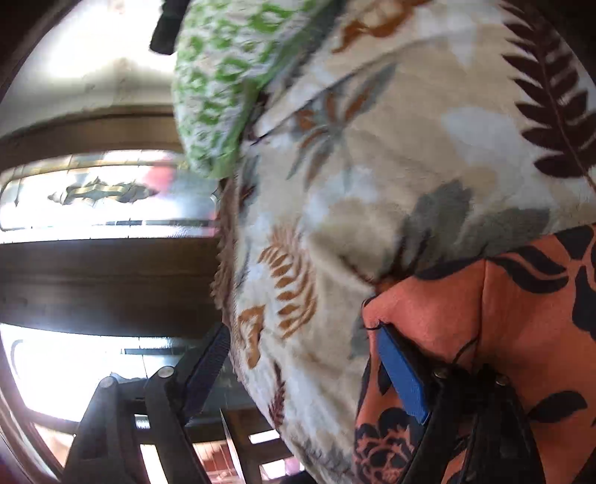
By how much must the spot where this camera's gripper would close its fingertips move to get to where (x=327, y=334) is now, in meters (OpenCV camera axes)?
(0.020, 0.023, 0.055)

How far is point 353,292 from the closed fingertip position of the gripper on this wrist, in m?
0.05

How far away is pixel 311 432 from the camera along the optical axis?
0.20m

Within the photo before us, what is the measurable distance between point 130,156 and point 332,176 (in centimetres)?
94.2

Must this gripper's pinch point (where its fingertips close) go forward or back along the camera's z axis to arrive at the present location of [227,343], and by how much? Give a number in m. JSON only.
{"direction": "back", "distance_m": 0.029}

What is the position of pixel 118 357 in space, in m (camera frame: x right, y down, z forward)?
(-0.781, 0.402, 0.681)

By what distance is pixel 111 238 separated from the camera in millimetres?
661

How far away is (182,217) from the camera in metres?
0.82

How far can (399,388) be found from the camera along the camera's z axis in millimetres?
75

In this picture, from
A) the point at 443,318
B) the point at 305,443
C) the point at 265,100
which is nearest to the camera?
the point at 443,318

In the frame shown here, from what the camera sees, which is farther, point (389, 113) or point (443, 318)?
point (389, 113)

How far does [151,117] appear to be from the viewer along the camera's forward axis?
0.68 metres

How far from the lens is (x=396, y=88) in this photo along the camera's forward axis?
12.0 cm

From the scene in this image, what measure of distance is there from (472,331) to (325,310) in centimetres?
13.4

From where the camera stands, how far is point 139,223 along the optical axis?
0.72m

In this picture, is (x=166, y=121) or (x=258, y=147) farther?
(x=166, y=121)

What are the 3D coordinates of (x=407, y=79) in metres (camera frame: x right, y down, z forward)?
(0.074, -0.130, 0.111)

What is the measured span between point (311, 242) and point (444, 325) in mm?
148

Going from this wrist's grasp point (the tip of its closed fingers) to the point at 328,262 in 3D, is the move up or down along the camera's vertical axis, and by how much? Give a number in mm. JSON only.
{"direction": "up", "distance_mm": 36}

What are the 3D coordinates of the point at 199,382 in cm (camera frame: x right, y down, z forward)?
(-3.9, 4.6, 7.2)

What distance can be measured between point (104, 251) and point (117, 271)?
9.8cm

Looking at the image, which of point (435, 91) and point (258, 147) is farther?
point (258, 147)

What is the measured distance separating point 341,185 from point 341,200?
0.040ft

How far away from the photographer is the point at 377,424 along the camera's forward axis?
0.09m

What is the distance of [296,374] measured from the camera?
0.22m

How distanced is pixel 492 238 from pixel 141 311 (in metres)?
0.99

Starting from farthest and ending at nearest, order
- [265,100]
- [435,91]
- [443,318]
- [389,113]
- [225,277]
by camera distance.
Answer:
[225,277] > [265,100] > [389,113] > [435,91] > [443,318]
